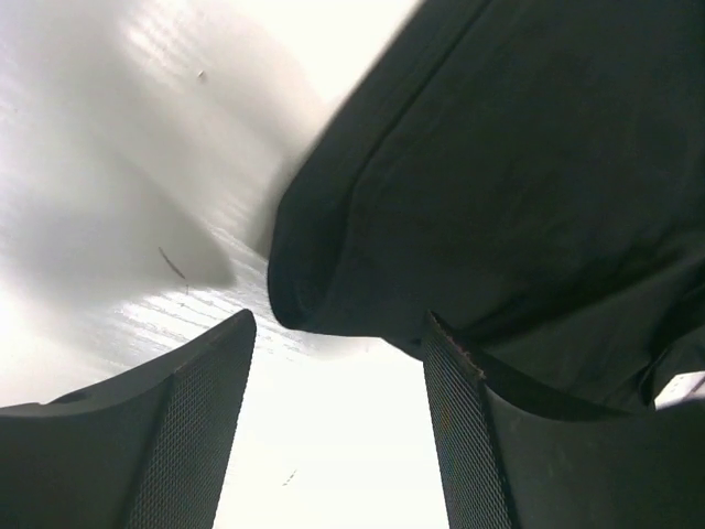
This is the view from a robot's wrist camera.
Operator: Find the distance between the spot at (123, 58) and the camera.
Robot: 10.9 cm
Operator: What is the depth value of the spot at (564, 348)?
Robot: 29.9 cm
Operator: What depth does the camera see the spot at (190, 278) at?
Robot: 14.7 cm
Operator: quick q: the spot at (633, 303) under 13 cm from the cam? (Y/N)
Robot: N
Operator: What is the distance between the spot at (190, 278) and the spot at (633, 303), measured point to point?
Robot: 31.8 cm
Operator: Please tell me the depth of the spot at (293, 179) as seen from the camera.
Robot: 14.9 cm
